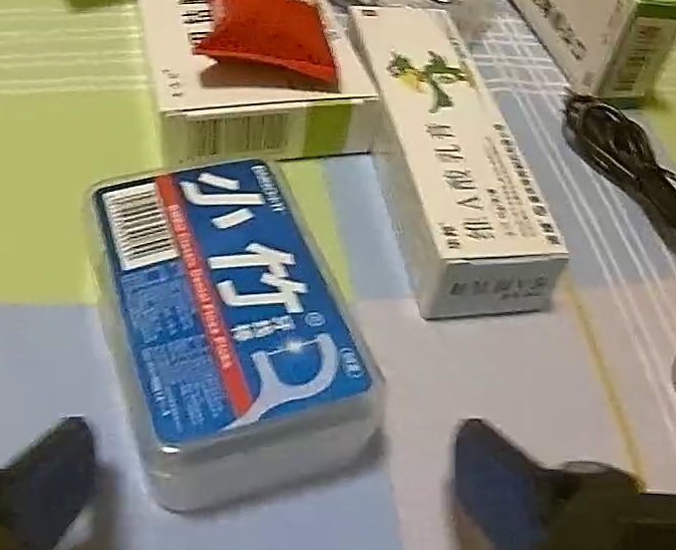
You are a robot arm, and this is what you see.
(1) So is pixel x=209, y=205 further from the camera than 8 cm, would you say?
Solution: Yes
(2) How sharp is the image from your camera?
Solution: Somewhat blurry and grainy
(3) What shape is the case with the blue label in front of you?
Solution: Rectangular with rounded corners
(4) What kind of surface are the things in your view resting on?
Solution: They are on a surface covered with a green, blue and pale checked pattern with white stripes.
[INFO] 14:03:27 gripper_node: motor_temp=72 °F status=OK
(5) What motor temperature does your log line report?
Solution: The log line reports a motor temperature of 72 °F.
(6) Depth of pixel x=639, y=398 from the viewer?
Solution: Around 20.7 cm
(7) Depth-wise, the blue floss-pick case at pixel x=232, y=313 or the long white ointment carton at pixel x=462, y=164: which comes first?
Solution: The blue floss-pick case
